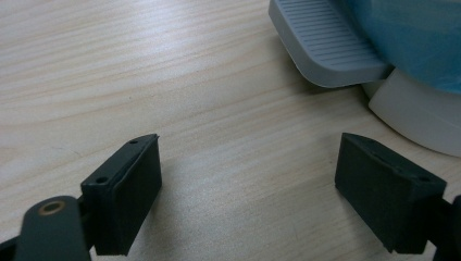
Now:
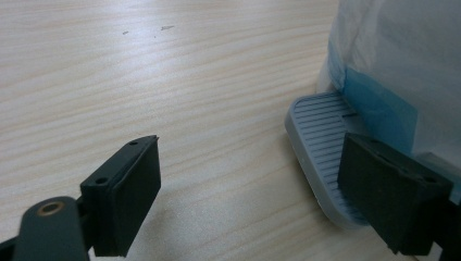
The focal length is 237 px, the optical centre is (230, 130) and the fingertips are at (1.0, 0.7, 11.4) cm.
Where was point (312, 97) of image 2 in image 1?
out of view
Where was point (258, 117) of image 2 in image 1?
[246, 24]
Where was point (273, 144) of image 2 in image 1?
[260, 44]
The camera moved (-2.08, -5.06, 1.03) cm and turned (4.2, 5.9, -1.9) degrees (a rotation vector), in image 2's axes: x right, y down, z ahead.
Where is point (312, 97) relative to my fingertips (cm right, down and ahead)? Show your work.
In image 1: out of view, so can't triangulate
Depth by eye ~ 12.1 cm
Right of the camera = (x - centre x) * depth / focal length = (312 - 230) * 12.1 / 237 = 4.2 cm
Down from the camera = (y - centre y) * depth / focal length = (97 - 130) * 12.1 / 237 = -1.7 cm
From the fingertips = (right, down, depth) - fingertips = (4.2, -1.7, 12.1) - (1.0, 0.7, 11.4) = (3.2, -2.4, 0.7) cm
Between the fingers? no
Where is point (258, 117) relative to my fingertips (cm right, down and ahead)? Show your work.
In image 1: (246, 24)
Lens distortion: small
Corrected for the turn = (246, 24) rotated by (-4.2, -5.9, 1.9) degrees = (225, 45)
Parallax in y = 45 - 117 = -72 px
Pixels from centre = 45 - 130 = -85 px
Depth = (focal length * move down - pixels from centre * move ahead) / parallax = (237 * (-5.06) - (-85) * 1.03) / (-72) = (-1199.22 - (-87.55)) / (-72) = -1111.67 / (-72) = 15.4 cm
Right of the camera = (x - centre x) * depth / focal length = (258 - 230) * 15.4 / 237 = 1.8 cm
Down from the camera = (y - centre y) * depth / focal length = (117 - 130) * 15.4 / 237 = -0.8 cm
From the fingertips = (right, down, depth) - fingertips = (1.8, -0.8, 15.4) - (1.0, 0.7, 11.4) = (0.8, -1.5, 4.0) cm
Between the fingers? no
